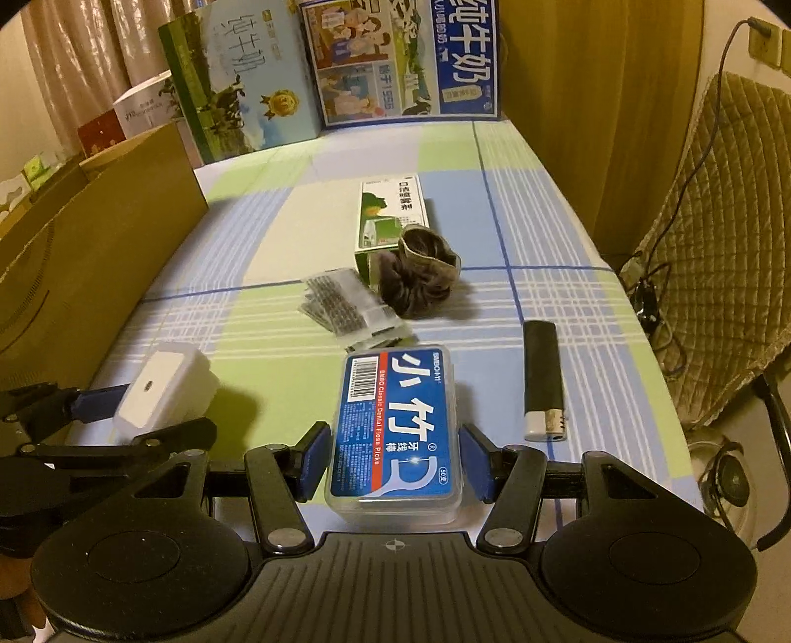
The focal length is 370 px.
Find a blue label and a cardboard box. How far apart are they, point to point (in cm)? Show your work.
Blue label: at (391, 443), depth ≈ 12.6 cm
Cardboard box: at (92, 244), depth ≈ 23.5 cm
Offset across the image ≈ 29.2 cm
Depth offset = 23.5 − 12.6 = 10.9 cm
Distance = √(offset across the image² + depth offset²) = √(29.2² + 10.9²) = 31.2 cm
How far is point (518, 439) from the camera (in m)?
0.19
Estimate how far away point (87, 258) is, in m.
0.23
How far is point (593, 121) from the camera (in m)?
0.55
